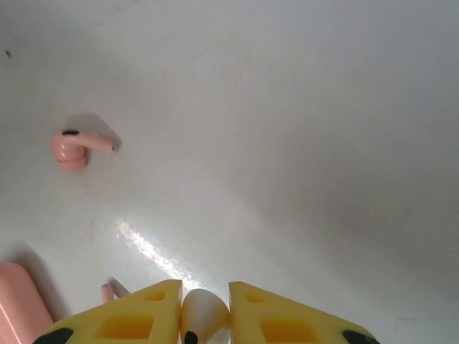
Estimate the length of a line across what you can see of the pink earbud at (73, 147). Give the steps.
Real size: about 2.3 cm
Endpoints: (55, 157), (98, 136)
Size in the image = sqrt((98 - 55)^2 + (157 - 136)^2) = 48 px
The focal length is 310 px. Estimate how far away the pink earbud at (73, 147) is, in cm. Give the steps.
Distance from the camera = focal length * real size / size in the image = 310 * 2.3 / 48 = 14.9 cm
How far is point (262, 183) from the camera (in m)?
0.13
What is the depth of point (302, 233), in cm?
13.0
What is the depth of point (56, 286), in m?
0.17
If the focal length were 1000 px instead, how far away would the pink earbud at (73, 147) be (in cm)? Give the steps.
Distance from the camera = focal length * real size / size in the image = 1000 * 2.3 / 48 = 47.9 cm
